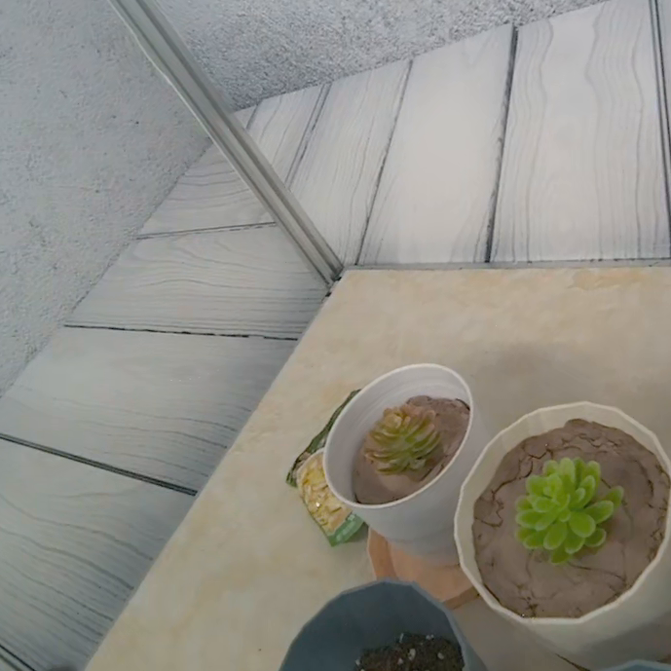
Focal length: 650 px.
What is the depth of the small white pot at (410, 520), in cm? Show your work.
True span ~ 13.3 cm
Edges: (382, 535), (425, 363)
Span in the image = sqrt((425 - 382)**2 + (535 - 363)**2) = 177 px
Depth = focal length * true span / span in the image = 650 * 13.3 / 177 = 48.8 cm
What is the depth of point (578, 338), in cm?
63.3
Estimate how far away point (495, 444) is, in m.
0.441
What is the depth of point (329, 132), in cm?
80.3
